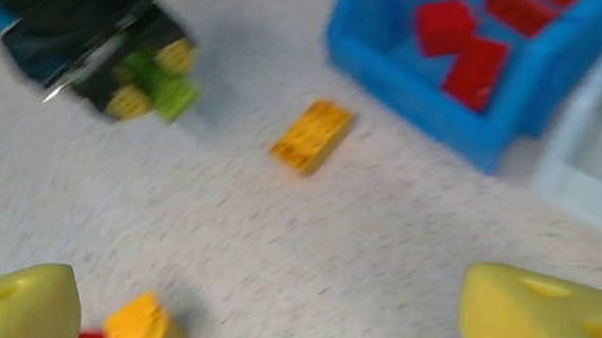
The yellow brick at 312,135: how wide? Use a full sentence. The width across the yellow brick at 312,135 works out to 3.4 cm.
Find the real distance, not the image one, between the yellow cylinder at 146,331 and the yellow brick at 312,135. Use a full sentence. A straight line from the yellow cylinder at 146,331 to the yellow brick at 312,135 would be 17.5 cm long.
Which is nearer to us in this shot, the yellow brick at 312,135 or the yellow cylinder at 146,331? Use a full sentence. Of the yellow brick at 312,135 and the yellow cylinder at 146,331, the shallower in depth is the yellow cylinder.
